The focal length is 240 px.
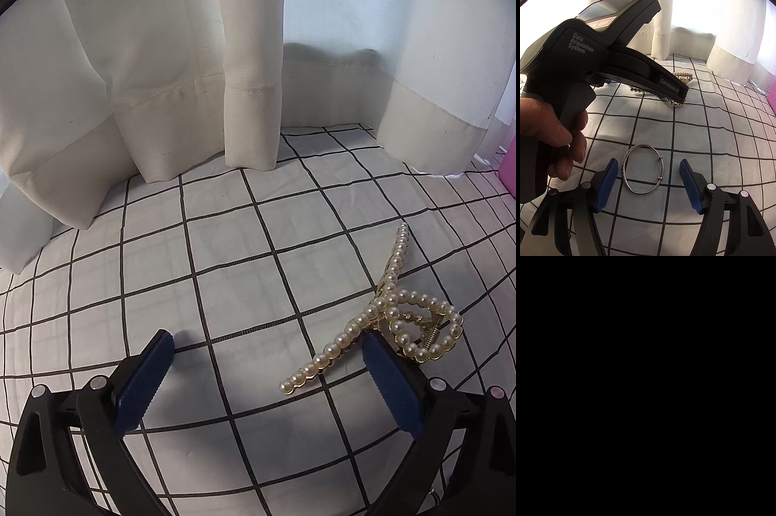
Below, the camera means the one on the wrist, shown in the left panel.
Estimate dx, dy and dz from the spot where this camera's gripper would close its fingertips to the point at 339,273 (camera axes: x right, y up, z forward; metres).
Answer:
(0.041, 0.030, 0.003)

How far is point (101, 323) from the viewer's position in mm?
121

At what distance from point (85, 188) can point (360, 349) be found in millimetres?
219

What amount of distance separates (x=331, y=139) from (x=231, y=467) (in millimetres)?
254

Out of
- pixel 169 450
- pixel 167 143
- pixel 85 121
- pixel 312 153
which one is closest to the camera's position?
pixel 169 450

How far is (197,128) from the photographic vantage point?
15.6 centimetres

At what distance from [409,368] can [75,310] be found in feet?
0.607

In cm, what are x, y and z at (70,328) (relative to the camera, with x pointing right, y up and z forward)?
(-12.3, -4.5, 11.9)

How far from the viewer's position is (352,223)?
14.9 cm

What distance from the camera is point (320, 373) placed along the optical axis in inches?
4.16

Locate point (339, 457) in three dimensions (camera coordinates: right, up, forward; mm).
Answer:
(38, -95, 83)

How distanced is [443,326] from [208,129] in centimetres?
20.7

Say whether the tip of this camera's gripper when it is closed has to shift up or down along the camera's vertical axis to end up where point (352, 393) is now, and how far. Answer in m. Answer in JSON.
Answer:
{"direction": "down", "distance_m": 0.028}

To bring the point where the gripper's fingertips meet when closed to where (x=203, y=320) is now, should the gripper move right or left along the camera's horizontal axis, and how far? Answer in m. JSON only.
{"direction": "left", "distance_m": 0.034}

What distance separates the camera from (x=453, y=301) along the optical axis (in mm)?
117

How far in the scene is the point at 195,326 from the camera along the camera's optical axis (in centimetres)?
12.1

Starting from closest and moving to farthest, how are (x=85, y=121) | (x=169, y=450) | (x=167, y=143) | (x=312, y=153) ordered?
(x=169, y=450) < (x=85, y=121) < (x=167, y=143) < (x=312, y=153)

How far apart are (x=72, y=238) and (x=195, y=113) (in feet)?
0.448

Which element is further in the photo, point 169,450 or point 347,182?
point 347,182

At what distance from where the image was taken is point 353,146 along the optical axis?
0.194m

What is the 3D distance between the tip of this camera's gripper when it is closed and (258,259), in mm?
39

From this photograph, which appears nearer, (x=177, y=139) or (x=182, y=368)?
(x=182, y=368)

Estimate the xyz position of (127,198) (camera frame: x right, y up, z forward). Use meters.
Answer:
(-0.106, 0.048, 0.173)

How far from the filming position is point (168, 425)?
9.4 centimetres

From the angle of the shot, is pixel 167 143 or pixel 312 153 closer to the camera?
pixel 167 143

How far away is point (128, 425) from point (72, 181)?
16.8 centimetres

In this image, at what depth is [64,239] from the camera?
15.7 centimetres
